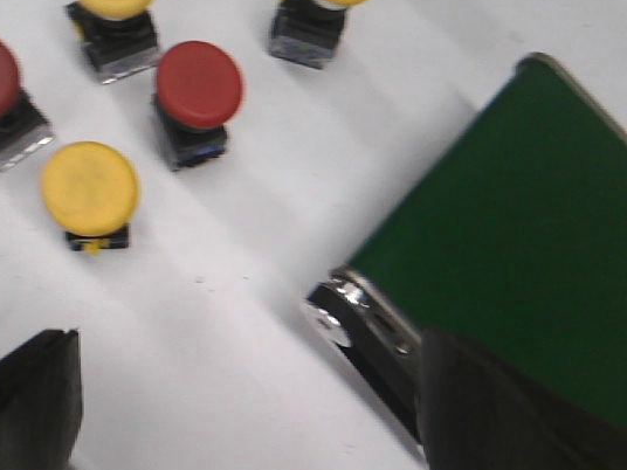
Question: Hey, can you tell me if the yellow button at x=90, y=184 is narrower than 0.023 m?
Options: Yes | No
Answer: No

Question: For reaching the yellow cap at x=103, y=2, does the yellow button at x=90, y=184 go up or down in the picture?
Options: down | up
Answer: up

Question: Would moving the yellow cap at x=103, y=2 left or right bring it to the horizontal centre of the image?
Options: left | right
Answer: right

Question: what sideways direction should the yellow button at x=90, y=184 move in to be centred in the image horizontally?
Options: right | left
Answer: right

